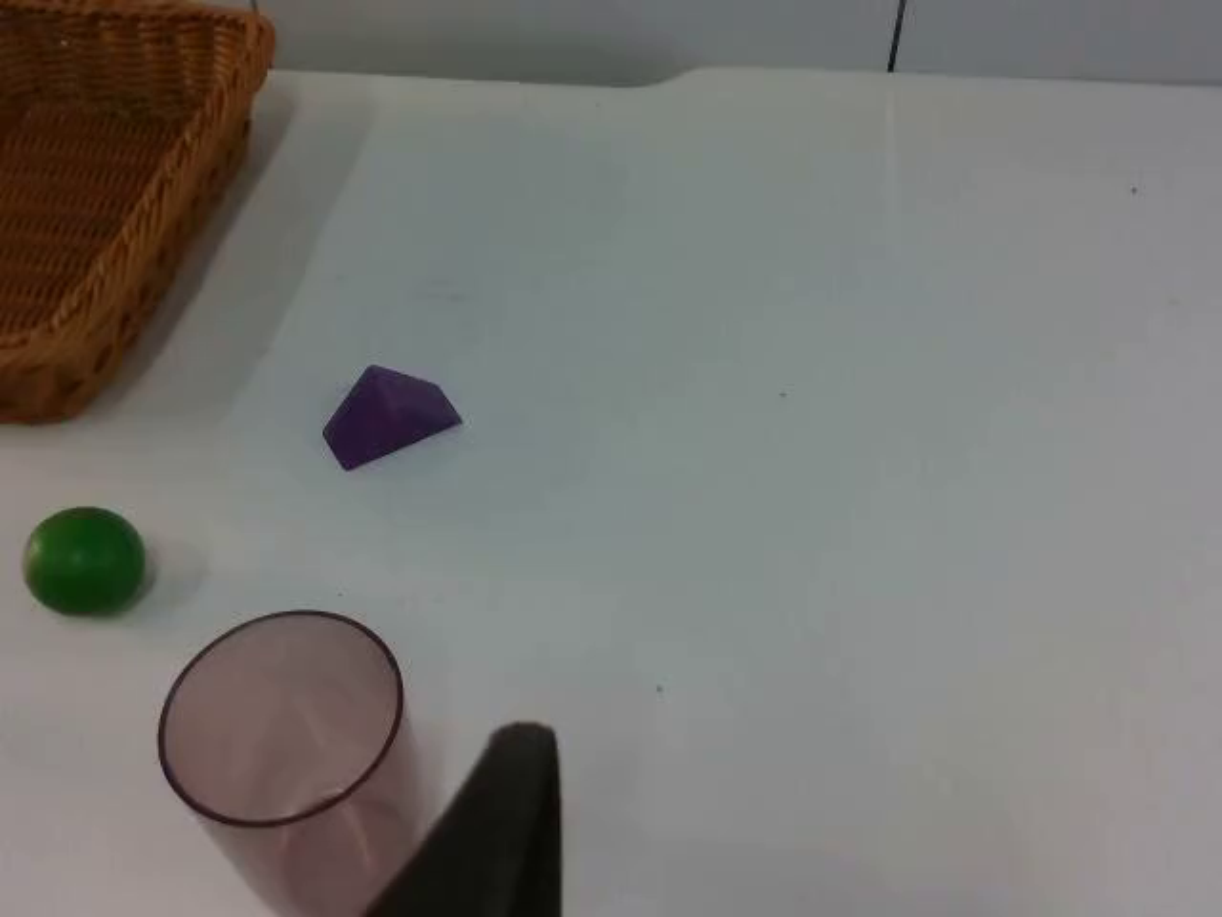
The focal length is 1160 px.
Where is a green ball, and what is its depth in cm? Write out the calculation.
Pixel: (86, 558)
Edge pixels: (85, 507), (85, 616)
Size in pixels = 616 - 507 = 109 px
True size ≈ 4.2 cm
Distance = focal length * true size / size in pixels = 1160 * 4.2 / 109 = 44.7 cm
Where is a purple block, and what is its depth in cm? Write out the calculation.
Pixel: (392, 413)
Edge pixels: (322, 435), (437, 386)
Size in pixels = sqrt((437 - 322)^2 + (435 - 386)^2) = 125 px
True size ≈ 5.7 cm
Distance = focal length * true size / size in pixels = 1160 * 5.7 / 125 = 52.9 cm
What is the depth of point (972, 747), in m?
0.431
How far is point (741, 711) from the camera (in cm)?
44.1
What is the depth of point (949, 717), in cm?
44.0
